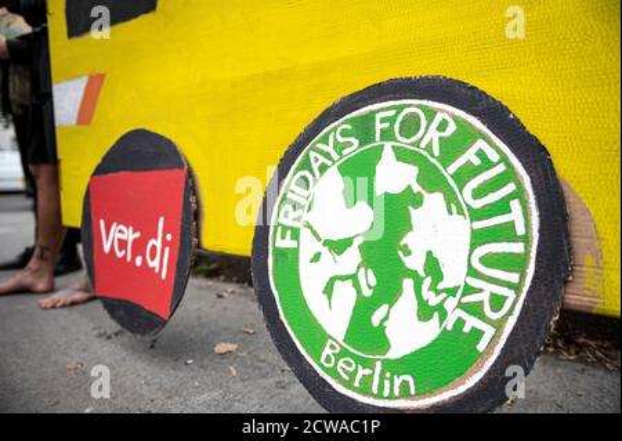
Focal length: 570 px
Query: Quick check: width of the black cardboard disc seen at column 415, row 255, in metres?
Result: 0.62
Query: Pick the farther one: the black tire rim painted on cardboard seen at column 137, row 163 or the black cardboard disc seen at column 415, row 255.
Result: black tire rim painted on cardboard
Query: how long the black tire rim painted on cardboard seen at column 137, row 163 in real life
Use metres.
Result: 0.55
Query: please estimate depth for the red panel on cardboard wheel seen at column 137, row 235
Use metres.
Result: 1.54
